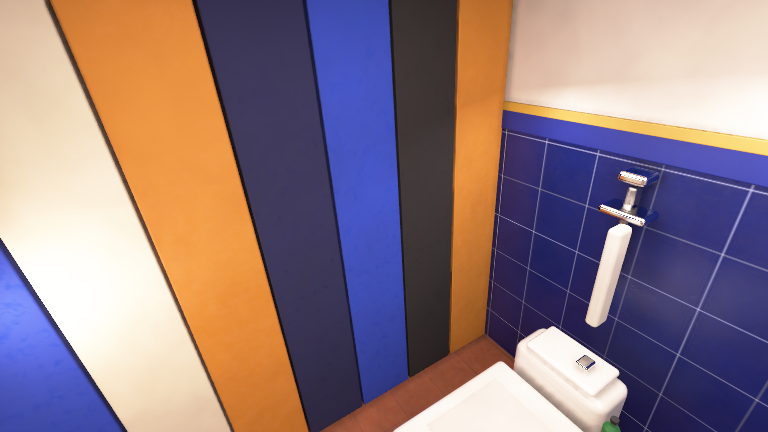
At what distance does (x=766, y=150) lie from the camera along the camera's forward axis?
1.209 metres

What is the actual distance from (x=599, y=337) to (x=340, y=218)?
1594 millimetres

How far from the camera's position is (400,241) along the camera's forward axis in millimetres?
2067

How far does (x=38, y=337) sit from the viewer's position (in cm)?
130.0

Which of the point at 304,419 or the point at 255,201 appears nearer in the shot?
the point at 255,201

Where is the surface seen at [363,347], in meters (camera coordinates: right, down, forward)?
(-0.128, 0.820, 2.234)

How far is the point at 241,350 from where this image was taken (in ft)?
5.820

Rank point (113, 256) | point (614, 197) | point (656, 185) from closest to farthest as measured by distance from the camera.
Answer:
point (113, 256), point (656, 185), point (614, 197)

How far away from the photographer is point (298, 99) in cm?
147.1

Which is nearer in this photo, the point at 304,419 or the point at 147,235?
the point at 147,235

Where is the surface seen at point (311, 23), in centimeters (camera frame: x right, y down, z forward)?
(-28.2, -74.8, 139.2)

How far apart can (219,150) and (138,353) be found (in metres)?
0.933

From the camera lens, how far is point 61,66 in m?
1.073

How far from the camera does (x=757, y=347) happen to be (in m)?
1.404

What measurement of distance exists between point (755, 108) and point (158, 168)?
2.090 meters

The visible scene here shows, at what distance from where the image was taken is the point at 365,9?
1.479 metres

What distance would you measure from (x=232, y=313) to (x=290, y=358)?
0.511 metres

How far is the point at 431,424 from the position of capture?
5.425 feet

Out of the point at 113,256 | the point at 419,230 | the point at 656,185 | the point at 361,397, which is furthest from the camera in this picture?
the point at 361,397

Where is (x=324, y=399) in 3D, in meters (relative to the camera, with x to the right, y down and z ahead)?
(-0.369, 1.139, 2.223)

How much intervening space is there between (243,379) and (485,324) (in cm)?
187.7

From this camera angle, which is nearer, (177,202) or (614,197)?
(177,202)

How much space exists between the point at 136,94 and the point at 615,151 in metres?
1.932
